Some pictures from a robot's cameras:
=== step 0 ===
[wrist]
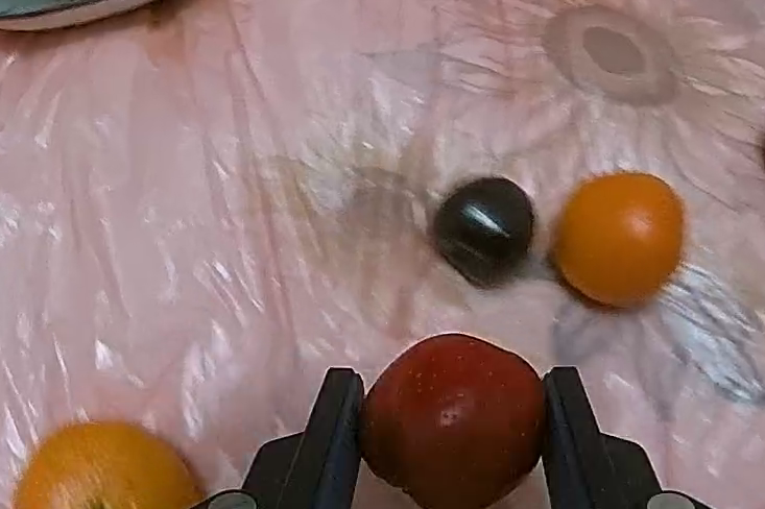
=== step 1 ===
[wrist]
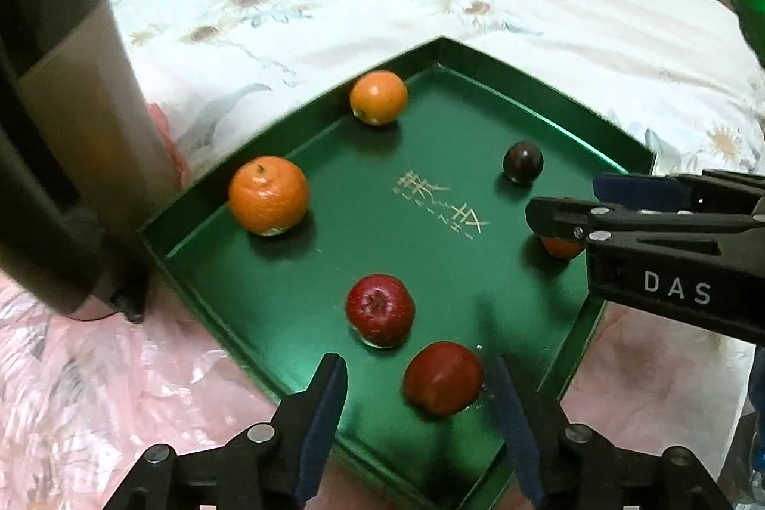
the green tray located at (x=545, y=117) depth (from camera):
28.8 cm
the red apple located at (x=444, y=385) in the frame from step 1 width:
3.3 cm
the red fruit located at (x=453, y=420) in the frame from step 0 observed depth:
10.1 cm
